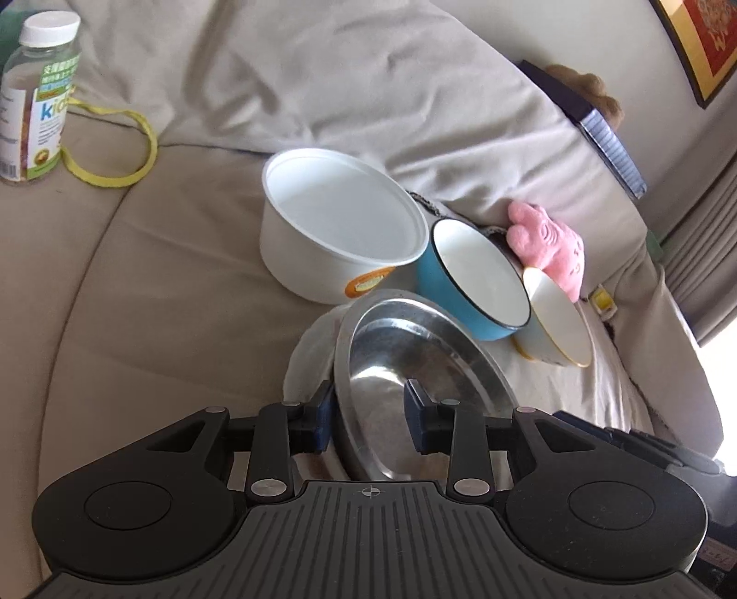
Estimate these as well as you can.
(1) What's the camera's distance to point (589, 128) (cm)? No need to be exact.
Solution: It's 47 cm away.
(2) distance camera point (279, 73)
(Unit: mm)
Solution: Looks like 355 mm.
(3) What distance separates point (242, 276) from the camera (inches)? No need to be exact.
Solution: 11 in.
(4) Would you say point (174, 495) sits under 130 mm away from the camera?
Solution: Yes.
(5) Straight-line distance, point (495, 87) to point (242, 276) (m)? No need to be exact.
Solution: I get 0.45 m.
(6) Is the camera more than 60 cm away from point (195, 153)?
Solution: No.
